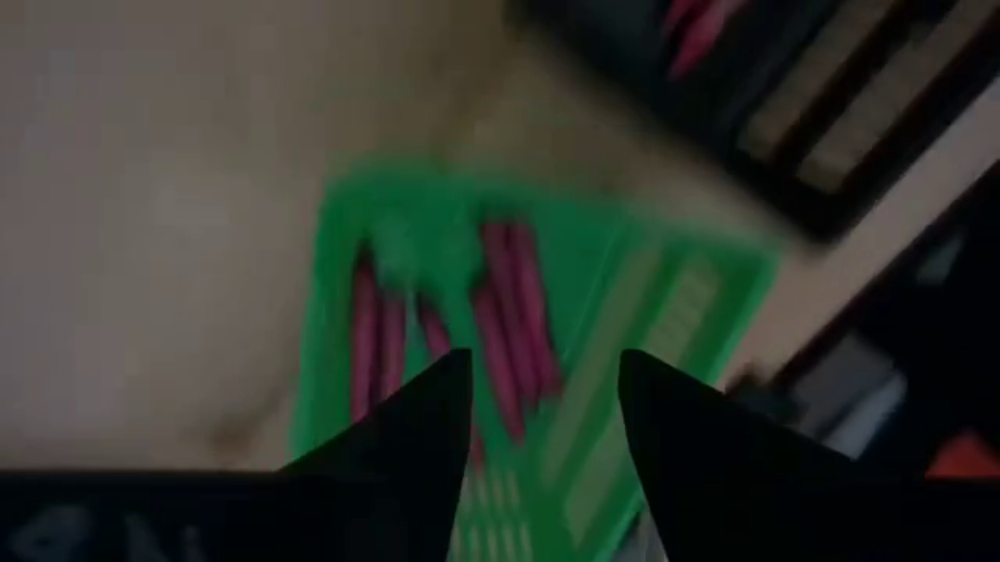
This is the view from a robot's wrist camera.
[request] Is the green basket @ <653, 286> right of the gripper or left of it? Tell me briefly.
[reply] Right, judging by the image.
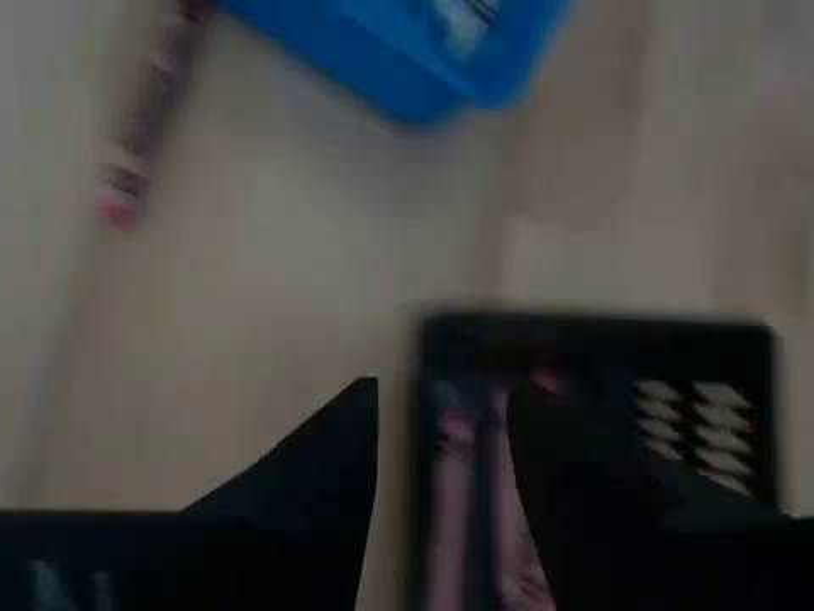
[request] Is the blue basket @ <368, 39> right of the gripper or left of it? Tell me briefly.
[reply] Left, judging by the image.
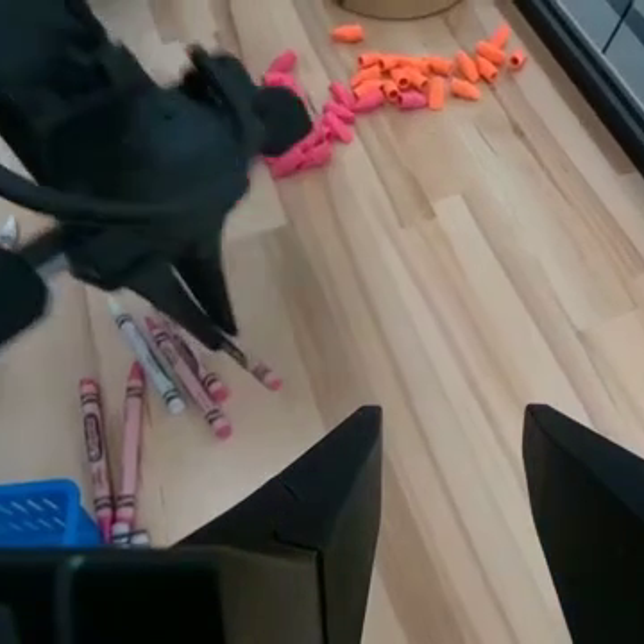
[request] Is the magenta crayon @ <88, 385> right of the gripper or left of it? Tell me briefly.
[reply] Left, judging by the image.
